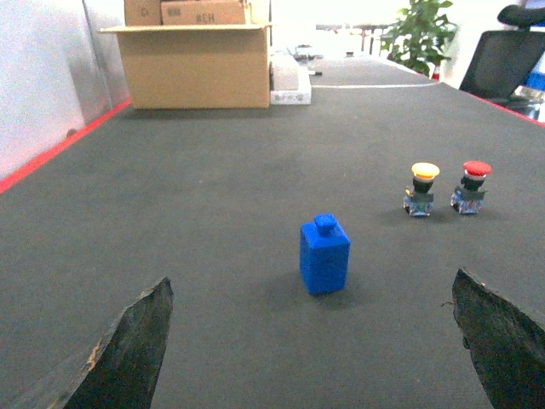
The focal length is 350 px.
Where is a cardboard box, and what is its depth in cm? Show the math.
Location: (142, 16)
Edges: (124, 12), (160, 12)
Span in the image = 160 - 124 = 36 px
True span: about 11.3 cm
Depth = focal length * true span / span in the image = 350 * 11.3 / 36 = 109.9 cm
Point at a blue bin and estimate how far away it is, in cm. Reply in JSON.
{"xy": [324, 255], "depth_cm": 37.4}
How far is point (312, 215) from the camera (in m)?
0.556
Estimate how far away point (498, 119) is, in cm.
101.9
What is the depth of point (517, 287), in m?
0.408
